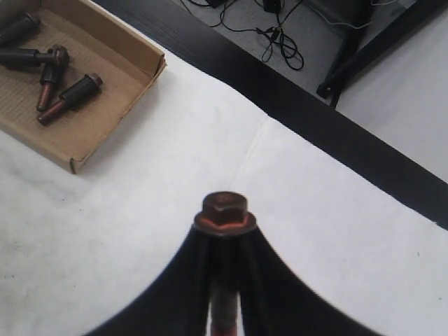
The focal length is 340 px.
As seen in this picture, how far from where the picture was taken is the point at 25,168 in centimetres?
32.0

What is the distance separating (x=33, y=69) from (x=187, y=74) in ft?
0.54

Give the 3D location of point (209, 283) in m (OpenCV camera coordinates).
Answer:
(-0.005, 0.040, 0.105)

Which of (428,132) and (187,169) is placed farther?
(428,132)

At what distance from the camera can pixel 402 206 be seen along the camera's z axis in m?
0.46

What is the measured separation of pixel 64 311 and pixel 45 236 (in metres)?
0.07

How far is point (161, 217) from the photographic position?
1.133ft

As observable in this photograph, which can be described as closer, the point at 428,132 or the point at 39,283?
the point at 39,283

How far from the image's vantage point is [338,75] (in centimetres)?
145.9

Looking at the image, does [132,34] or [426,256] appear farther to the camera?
[426,256]

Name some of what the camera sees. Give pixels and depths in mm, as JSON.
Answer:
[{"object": "bolt", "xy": [224, 208], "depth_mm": 108}]

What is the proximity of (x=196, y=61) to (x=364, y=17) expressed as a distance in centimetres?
158.8

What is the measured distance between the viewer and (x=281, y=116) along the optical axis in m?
0.45

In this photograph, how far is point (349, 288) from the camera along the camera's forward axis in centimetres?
38.8

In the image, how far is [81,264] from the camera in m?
0.31

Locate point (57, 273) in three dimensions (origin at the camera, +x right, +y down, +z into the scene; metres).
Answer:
(-0.144, 0.105, 0.299)

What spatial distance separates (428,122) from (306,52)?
876 mm

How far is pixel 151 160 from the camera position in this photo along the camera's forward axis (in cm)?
36.4
